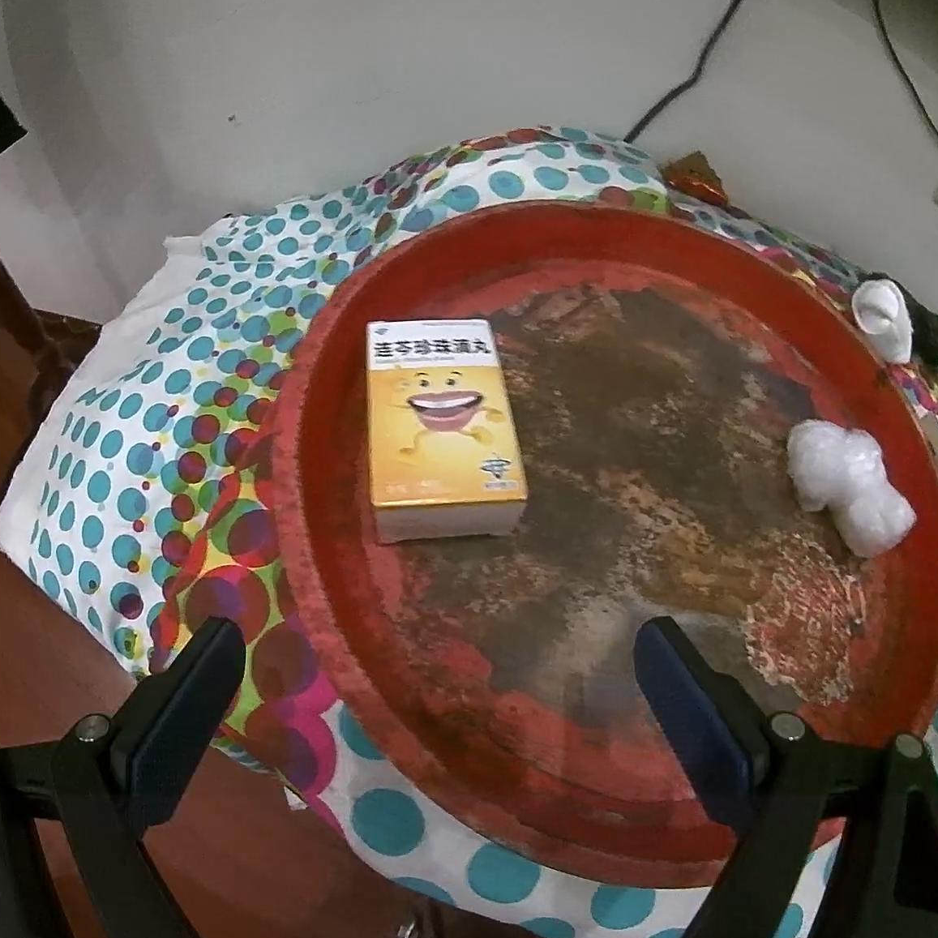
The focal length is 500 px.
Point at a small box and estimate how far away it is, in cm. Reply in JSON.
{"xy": [443, 446], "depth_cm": 17.0}
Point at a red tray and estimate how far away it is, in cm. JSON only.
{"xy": [660, 357], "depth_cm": 23.7}
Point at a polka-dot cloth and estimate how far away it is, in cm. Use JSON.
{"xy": [138, 504], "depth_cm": 31.7}
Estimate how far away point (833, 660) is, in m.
0.158
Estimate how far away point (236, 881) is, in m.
0.564
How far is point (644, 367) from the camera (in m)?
0.233
